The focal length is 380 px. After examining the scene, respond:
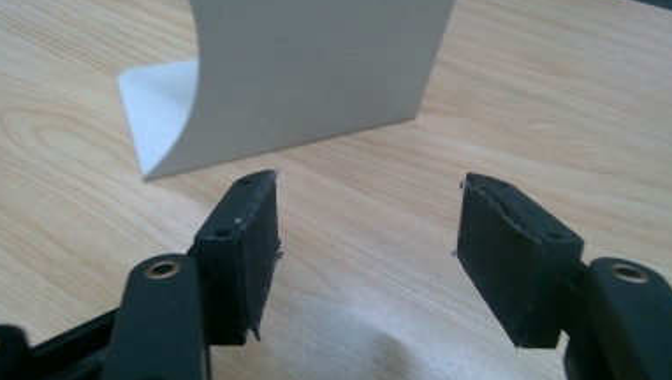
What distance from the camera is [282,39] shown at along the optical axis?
13.9 centimetres

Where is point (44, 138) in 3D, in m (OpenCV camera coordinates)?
(-0.125, -0.022, 0.163)

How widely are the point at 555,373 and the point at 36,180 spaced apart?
0.199m

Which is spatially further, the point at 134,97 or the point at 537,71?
the point at 537,71

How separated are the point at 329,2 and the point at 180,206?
9.5cm

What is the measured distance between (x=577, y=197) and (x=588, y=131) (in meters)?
0.064

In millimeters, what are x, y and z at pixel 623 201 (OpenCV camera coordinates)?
(139, 6, 183)

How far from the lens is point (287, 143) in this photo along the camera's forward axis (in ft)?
0.577

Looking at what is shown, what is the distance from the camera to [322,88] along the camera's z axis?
6.42 inches

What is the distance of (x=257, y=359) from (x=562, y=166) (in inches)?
6.83

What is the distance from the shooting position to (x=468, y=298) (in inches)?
5.38

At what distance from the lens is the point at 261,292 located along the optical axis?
84 mm

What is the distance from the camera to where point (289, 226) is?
14.9 cm

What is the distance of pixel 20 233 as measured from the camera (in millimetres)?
132

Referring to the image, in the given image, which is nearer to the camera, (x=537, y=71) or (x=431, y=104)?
(x=431, y=104)

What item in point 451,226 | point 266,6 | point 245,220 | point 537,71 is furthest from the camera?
point 537,71

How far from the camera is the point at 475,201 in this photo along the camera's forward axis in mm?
92

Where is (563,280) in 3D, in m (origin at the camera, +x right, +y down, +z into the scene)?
(0.042, 0.017, 0.070)

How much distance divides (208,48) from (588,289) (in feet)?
0.411

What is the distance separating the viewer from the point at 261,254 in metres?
0.084

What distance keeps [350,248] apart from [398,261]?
0.018 metres

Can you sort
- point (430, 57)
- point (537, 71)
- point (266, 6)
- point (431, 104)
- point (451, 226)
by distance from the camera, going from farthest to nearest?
1. point (537, 71)
2. point (431, 104)
3. point (430, 57)
4. point (451, 226)
5. point (266, 6)

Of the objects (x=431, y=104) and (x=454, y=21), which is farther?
(x=454, y=21)
